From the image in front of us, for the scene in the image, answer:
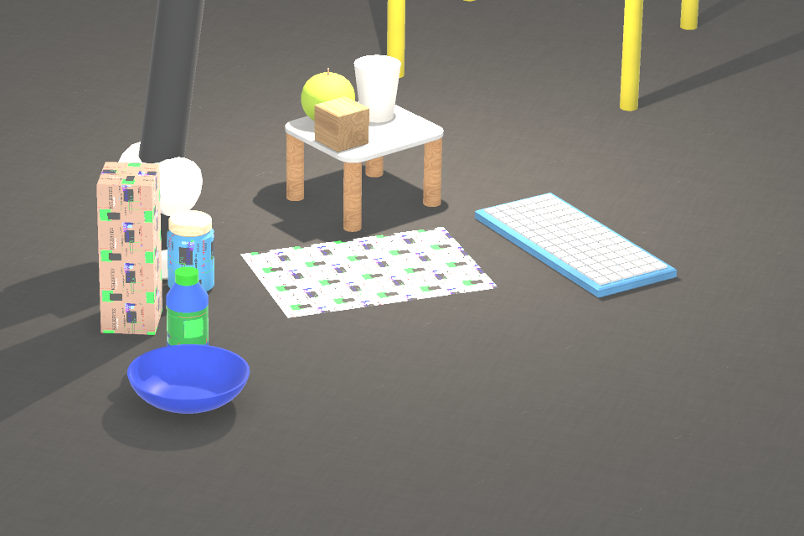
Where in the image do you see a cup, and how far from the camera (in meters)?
(378,85), 4.269 meters

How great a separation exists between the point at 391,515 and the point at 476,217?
2.785ft

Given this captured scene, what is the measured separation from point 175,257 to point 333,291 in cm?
21.7

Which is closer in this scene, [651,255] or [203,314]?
[203,314]

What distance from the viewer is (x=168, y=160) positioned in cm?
402.9

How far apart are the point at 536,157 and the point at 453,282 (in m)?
0.46

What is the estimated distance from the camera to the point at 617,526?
349.4 cm

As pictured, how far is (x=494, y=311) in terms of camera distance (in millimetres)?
4007

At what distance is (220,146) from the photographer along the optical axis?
14.778 ft

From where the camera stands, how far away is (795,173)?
444.3 cm

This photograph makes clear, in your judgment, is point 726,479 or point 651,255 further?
point 651,255

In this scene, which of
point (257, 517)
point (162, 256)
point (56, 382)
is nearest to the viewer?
point (257, 517)

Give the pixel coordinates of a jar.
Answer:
[191,245]

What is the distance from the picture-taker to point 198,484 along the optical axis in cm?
356.9

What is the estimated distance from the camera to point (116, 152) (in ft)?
14.69

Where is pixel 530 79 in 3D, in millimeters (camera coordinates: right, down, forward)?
(202, -297, 4771)

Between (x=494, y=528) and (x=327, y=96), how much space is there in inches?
37.66

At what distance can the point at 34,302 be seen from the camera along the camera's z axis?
4009 millimetres

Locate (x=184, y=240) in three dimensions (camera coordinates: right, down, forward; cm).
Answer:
(-28.6, -3.6, 399.6)
